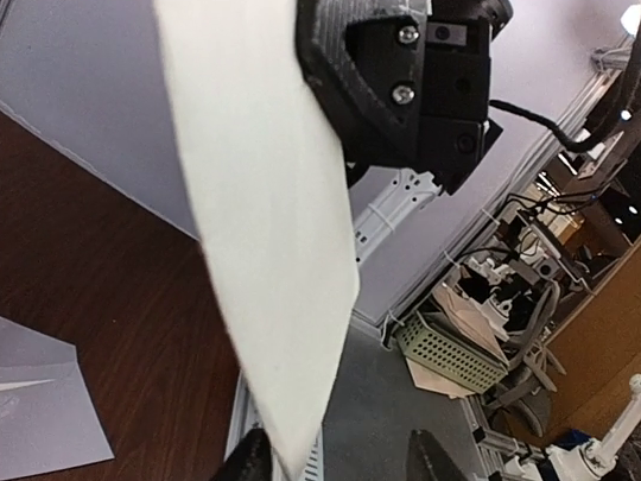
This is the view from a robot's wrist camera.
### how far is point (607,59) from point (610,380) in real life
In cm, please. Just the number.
233

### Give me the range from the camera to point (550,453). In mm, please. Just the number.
747

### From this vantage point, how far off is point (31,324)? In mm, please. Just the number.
342

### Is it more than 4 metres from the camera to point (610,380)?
Nope.

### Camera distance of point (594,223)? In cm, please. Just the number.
399

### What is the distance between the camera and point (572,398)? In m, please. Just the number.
2.17

